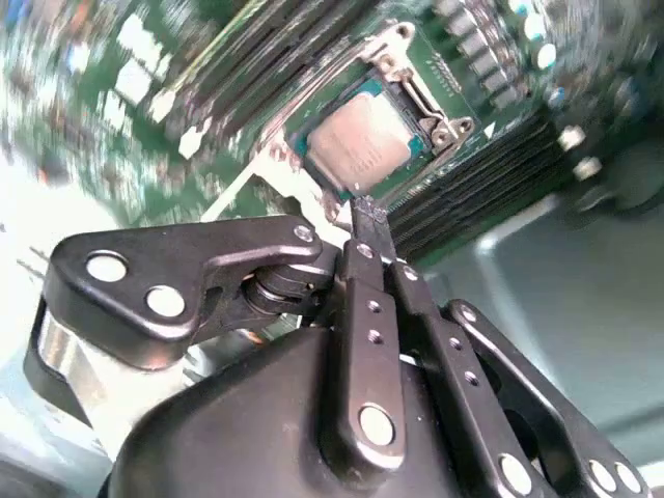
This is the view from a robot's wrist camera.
Q: For my depth test, please say which of the spot at pixel (174, 170) and the spot at pixel (604, 66) is the farther object.
A: The spot at pixel (174, 170).
Q: Estimate the camera's range to the cpu. If something is missing from the image, reply N/A.
A: 20.9 cm.
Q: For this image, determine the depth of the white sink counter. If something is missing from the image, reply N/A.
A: N/A
